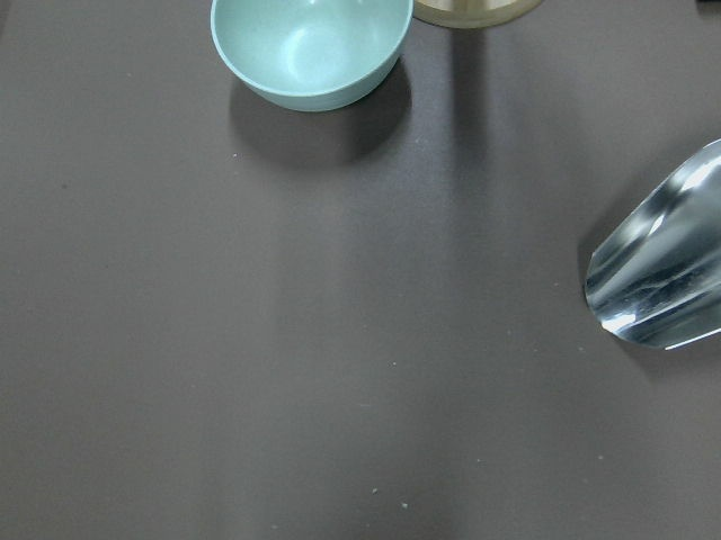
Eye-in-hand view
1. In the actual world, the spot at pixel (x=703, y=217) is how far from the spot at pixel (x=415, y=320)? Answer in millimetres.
roughly 170 mm
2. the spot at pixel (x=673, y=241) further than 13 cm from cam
yes
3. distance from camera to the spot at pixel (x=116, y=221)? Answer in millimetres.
roughly 379 mm
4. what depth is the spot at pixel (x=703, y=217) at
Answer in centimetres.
roughly 27.3 cm
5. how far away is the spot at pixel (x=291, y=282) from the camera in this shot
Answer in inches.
roughly 13.9 in
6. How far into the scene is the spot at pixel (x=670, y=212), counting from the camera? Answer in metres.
roughly 0.287 m
